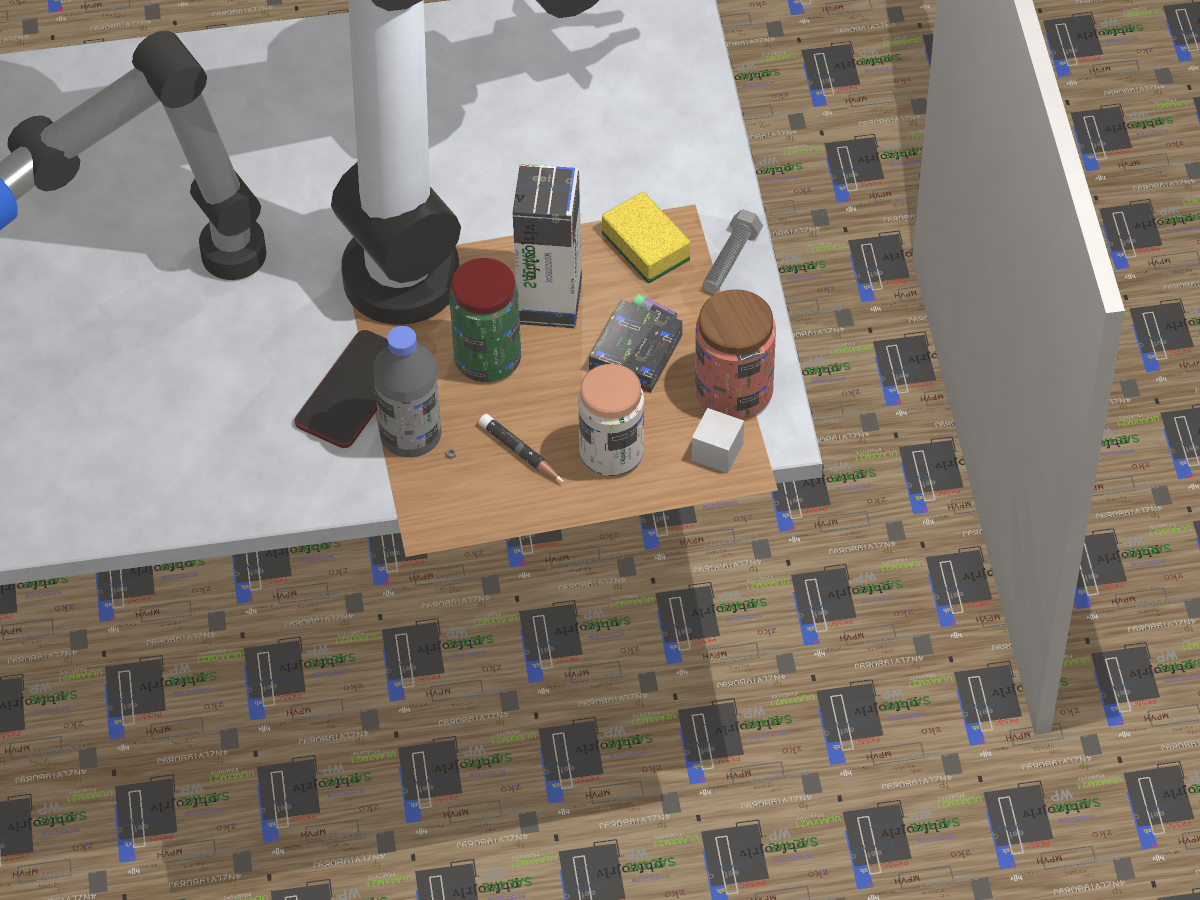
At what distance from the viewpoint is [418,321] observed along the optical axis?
3.97m

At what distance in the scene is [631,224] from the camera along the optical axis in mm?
4009

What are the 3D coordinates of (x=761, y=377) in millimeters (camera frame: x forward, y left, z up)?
(3842, -173, 78)

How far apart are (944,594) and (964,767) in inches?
9.90

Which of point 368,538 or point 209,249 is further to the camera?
point 368,538

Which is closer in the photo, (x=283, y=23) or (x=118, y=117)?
(x=118, y=117)

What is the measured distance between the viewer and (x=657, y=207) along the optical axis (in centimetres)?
402.3

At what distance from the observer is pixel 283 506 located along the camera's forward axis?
3835mm

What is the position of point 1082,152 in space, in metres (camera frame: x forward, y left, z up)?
(4.926, -0.663, 0.409)

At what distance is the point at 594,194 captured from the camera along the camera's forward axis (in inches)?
160.63

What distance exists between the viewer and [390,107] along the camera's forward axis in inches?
146.46

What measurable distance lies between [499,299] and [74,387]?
49.1 centimetres

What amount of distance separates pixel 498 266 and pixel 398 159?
0.16 meters

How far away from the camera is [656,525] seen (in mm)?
4575

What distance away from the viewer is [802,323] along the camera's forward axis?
4.76 metres

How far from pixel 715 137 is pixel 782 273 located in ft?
2.30

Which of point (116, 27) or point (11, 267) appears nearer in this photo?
point (11, 267)

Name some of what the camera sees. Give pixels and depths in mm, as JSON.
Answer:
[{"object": "bolt", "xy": [732, 248], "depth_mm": 4002}, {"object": "jar", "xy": [735, 353], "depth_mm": 3796}]
